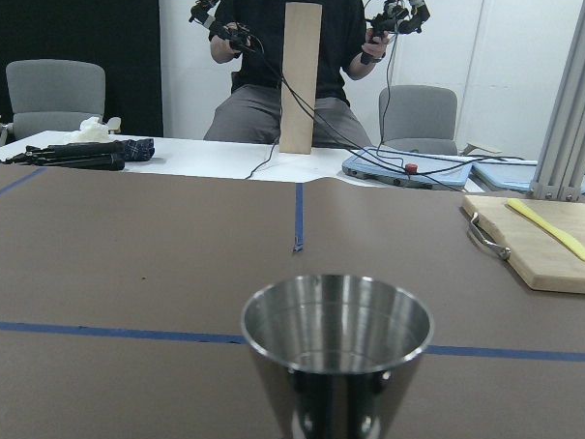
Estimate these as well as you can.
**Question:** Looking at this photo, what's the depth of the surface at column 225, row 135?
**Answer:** The surface at column 225, row 135 has a depth from the camera of 58.4 in.

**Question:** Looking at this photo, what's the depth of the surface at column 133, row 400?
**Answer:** The surface at column 133, row 400 has a depth from the camera of 11.2 in.

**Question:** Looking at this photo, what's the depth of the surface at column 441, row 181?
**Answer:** The surface at column 441, row 181 has a depth from the camera of 40.6 in.

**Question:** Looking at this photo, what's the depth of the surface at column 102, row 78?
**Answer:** The surface at column 102, row 78 has a depth from the camera of 88.2 in.

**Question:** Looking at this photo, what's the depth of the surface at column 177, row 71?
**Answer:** The surface at column 177, row 71 has a depth from the camera of 94.5 in.

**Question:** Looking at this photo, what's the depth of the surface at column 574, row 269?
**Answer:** The surface at column 574, row 269 has a depth from the camera of 17.6 in.

